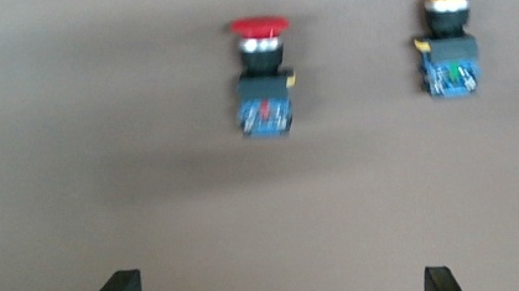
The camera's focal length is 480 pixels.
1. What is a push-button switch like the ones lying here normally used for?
It is normally pressed by hand to start, stop or otherwise control a machine or electrical circuit.
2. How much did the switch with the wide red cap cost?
I can't tell its price from the photo.
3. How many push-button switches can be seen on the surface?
There are two push-button switches in view.
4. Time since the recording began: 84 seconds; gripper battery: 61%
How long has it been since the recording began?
It has been 84 seconds since the recording began.
5. How much reach is still needed along the approach axis to get level with the orange-yellow-capped button at (450, 46)?
6.3 inches
